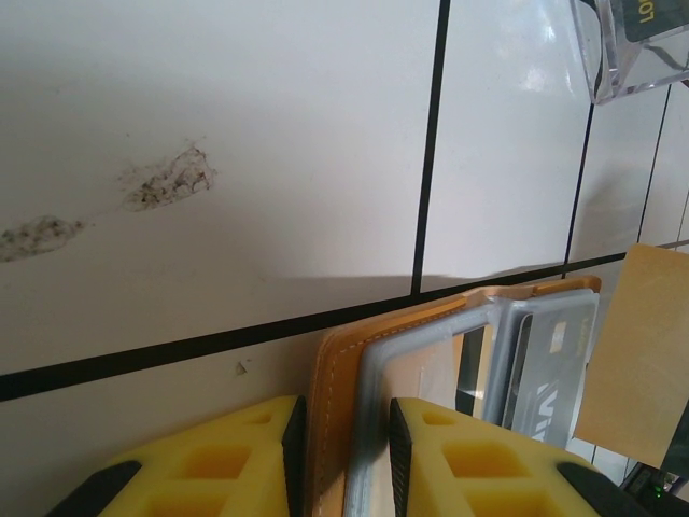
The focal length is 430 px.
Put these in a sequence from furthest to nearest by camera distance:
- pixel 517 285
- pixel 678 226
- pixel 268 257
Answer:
pixel 678 226 > pixel 517 285 > pixel 268 257

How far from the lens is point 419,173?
0.108m

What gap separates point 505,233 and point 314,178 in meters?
0.082

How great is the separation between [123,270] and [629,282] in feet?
0.595

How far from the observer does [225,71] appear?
7.1 cm

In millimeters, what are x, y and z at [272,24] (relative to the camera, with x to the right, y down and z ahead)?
(-12, -42, 75)

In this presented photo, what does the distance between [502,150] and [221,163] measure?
9.3cm

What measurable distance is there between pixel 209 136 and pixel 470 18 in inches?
3.13

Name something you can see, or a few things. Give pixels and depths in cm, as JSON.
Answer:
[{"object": "tan card", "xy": [644, 355], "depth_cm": 16.7}]

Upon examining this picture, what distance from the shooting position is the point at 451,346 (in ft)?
0.368

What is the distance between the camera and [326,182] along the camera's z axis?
90mm

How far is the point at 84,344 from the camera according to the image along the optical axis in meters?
0.065

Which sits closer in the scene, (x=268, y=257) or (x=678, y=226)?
(x=268, y=257)

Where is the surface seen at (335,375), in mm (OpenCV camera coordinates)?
(-1, 23, 85)

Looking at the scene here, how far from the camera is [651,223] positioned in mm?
258

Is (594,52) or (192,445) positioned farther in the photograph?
(594,52)

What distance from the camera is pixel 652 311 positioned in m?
0.166

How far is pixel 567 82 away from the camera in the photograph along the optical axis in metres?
0.152
